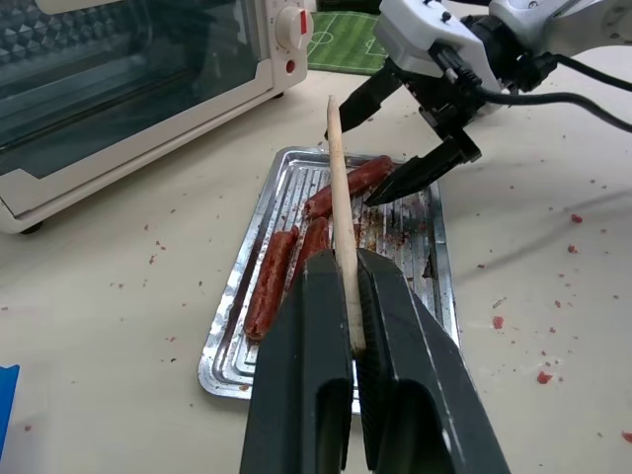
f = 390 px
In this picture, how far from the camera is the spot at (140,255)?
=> The spot at (140,255) sits about 273 mm away.
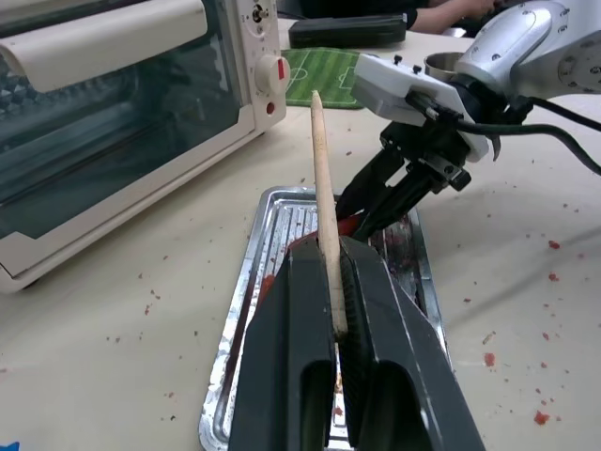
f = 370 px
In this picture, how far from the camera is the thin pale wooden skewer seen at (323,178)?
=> The thin pale wooden skewer seen at (323,178) sits about 123 mm away.
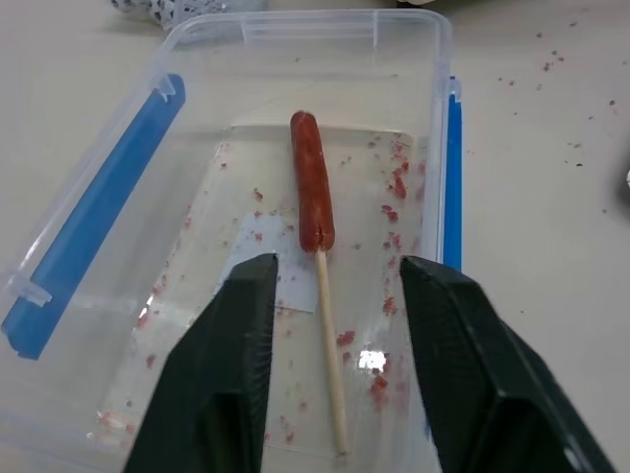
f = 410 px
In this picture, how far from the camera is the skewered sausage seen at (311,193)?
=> The skewered sausage seen at (311,193) sits about 206 mm away.
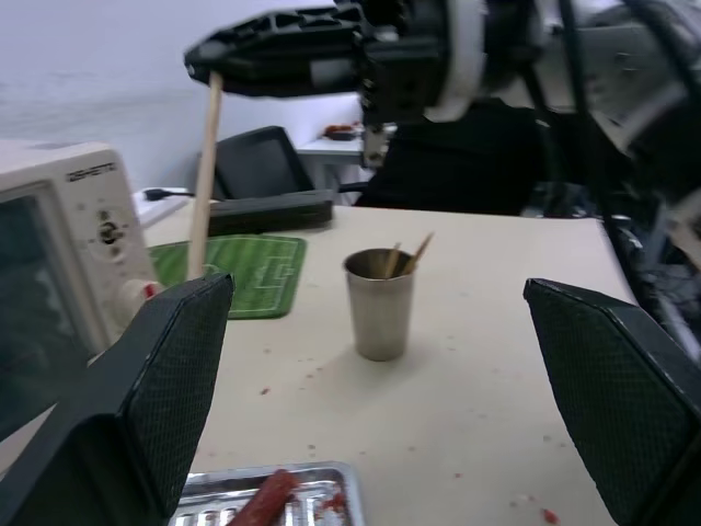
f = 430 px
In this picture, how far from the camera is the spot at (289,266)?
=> The spot at (289,266) sits about 544 mm away.
